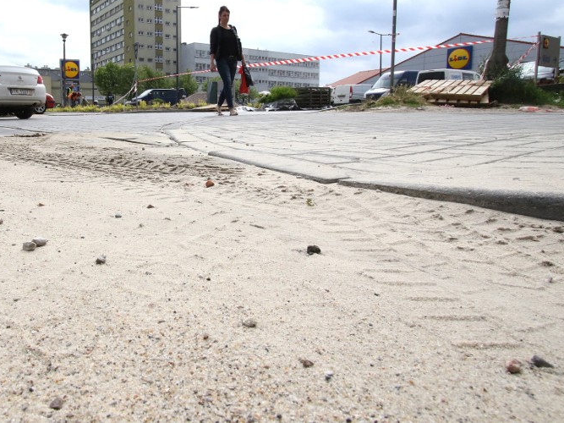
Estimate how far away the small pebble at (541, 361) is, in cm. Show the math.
Edges: (532, 356), (554, 367)
True size ≈ 6.3 cm
Apparent size = sqrt((554 - 532)^2 + (367 - 356)^2) = 25 px
Focal length ≈ 500 px
Depth = focal length * true size / apparent size = 500 * 6.3 / 25 = 126.0 cm
